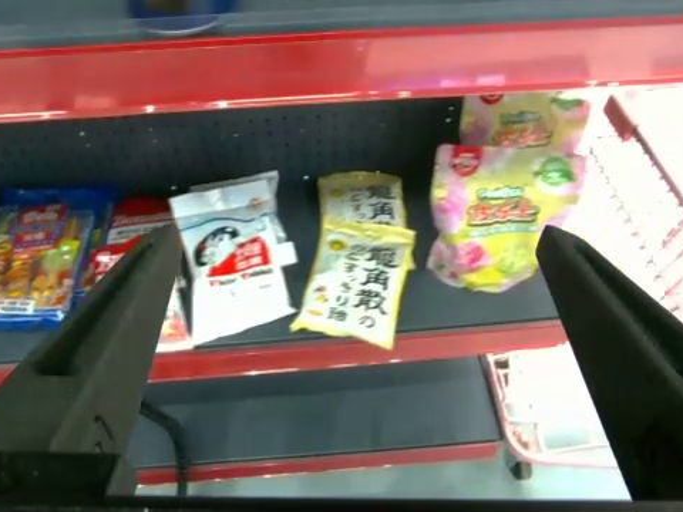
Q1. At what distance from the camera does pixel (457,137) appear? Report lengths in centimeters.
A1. about 73.8 cm

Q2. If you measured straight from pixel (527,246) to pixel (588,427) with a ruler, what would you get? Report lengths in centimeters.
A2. about 57.1 cm

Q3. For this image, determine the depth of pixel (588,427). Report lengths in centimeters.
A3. about 96.8 cm

